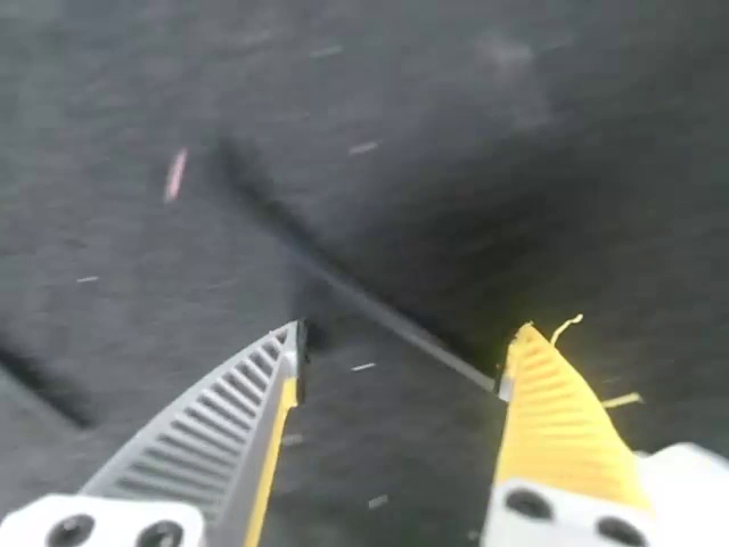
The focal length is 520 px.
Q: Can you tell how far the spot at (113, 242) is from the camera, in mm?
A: From the viewpoint of this photo, the spot at (113, 242) is 109 millimeters away.
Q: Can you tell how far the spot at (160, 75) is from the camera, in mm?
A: From the viewpoint of this photo, the spot at (160, 75) is 90 millimeters away.
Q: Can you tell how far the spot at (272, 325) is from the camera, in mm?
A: From the viewpoint of this photo, the spot at (272, 325) is 121 millimeters away.
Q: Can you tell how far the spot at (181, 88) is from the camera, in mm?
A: From the viewpoint of this photo, the spot at (181, 88) is 92 millimeters away.
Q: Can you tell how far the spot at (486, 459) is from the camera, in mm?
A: From the viewpoint of this photo, the spot at (486, 459) is 145 millimeters away.
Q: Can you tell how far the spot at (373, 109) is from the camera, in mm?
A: From the viewpoint of this photo, the spot at (373, 109) is 93 millimeters away.
